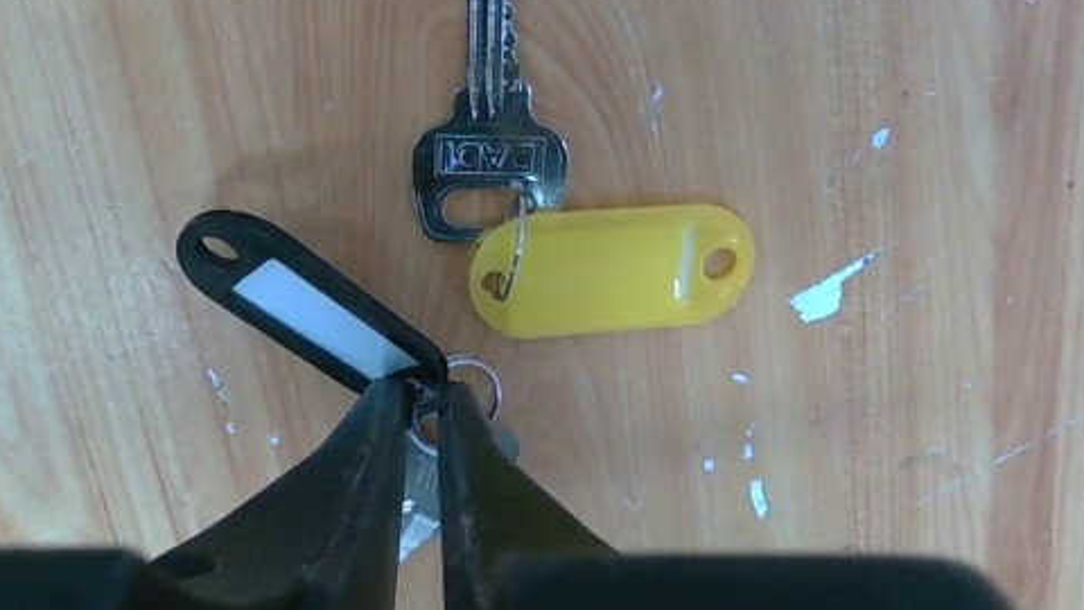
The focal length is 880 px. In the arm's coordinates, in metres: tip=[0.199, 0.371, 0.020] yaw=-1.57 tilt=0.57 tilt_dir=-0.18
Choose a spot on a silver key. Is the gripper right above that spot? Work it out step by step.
Silver key: pixel (493, 145)
Spot straight below the gripper: (418, 389)
Offset right in the picture ≈ 0.012 m
Offset up in the picture ≈ 0.043 m
Picture right, in the arm's axes = (cos(yaw), sin(yaw)) = (cos(-1.57), sin(-1.57)) = (0.001, -1.000)
Picture up, in the arm's axes = (-sin(yaw), cos(yaw)) = (1.000, 0.001)
Move = offset right × picture right + offset up × picture up = 0.012 × (0.001, -1.000) + 0.043 × (1.000, 0.001) = (0.043, -0.012) m
New position = tip + move = (0.199, 0.371) + (0.043, -0.012) = (0.242, 0.359) m
Length of the move = √(0.043² + (-0.012)²) = 0.045 m
Lined up (within 0.02 m)? 0.045 ≥ 0.02, so no
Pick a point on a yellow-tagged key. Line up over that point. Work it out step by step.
Yellow-tagged key: pixel (583, 272)
Spot straight below the gripper: (418, 389)
Offset right in the picture ≈ 0.027 m
Offset up in the picture ≈ 0.023 m
Picture right, in the arm's axes = (cos(yaw), sin(yaw)) = (cos(-1.57), sin(-1.57)) = (0.001, -1.000)
Picture up, in the arm's axes = (-sin(yaw), cos(yaw)) = (1.000, 0.001)
Move = offset right × picture right + offset up × picture up = 0.027 × (0.001, -1.000) + 0.023 × (1.000, 0.001) = (0.023, -0.027) m
New position = tip + move = (0.199, 0.371) + (0.023, -0.027) = (0.222, 0.344) m
Length of the move = √(0.023² + (-0.027)²) = 0.035 m
Lined up already (within 0.02 m)? 0.035 ≥ 0.02, so no
